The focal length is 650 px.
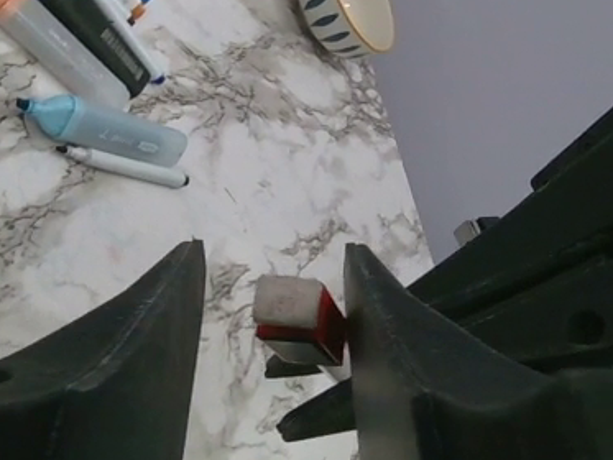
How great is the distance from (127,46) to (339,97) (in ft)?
0.87

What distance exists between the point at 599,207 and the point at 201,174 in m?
0.28

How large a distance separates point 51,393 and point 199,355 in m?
0.31

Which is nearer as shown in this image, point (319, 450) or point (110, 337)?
point (110, 337)

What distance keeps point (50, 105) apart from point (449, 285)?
0.22 m

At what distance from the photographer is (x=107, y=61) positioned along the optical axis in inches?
13.54

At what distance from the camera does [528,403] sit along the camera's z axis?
0.04 metres

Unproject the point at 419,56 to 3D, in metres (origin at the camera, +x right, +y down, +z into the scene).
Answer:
(0.122, -0.187, 0.682)

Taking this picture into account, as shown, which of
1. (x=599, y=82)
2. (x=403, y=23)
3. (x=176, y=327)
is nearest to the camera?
(x=176, y=327)

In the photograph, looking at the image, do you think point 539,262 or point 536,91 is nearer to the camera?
point 539,262

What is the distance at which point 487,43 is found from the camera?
646 millimetres

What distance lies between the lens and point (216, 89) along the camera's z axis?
0.44m

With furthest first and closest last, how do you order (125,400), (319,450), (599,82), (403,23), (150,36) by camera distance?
(403,23)
(599,82)
(319,450)
(150,36)
(125,400)

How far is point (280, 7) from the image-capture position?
20.96 inches

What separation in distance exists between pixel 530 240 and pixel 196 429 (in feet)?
0.81

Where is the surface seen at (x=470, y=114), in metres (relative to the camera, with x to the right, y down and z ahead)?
(0.172, -0.122, 0.669)

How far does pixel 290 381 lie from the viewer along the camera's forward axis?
43.6 cm

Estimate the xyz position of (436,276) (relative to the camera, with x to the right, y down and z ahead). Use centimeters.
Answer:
(3.5, 1.2, 17.4)

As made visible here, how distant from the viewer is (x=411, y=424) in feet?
0.21

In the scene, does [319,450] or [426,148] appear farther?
[426,148]

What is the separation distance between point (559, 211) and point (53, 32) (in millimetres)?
259

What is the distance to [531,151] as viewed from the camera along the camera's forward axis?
2.130ft

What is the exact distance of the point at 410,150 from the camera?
70.6cm
